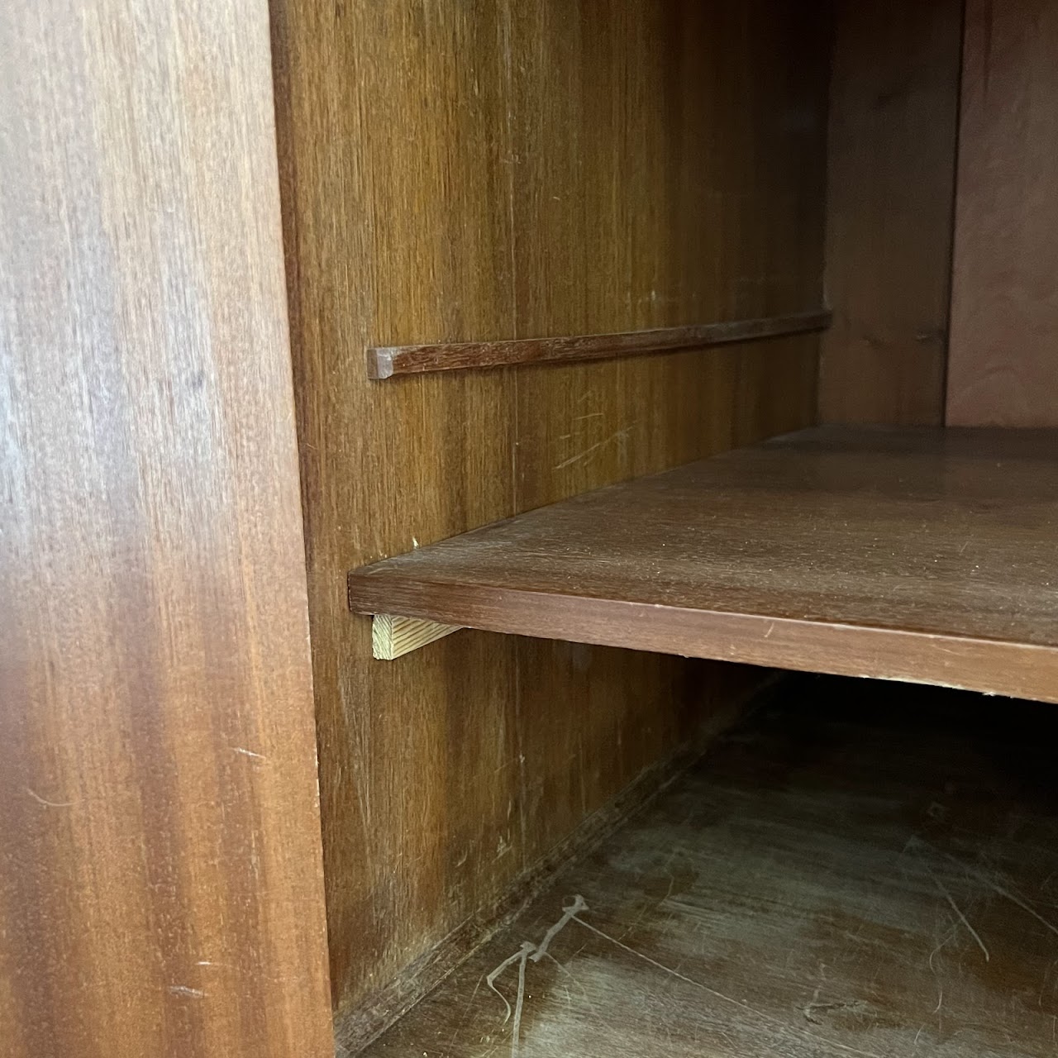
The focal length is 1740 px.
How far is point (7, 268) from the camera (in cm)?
78.0
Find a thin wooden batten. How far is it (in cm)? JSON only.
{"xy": [583, 344], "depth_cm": 98.1}
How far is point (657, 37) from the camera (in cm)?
103.9
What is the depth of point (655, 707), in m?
1.127
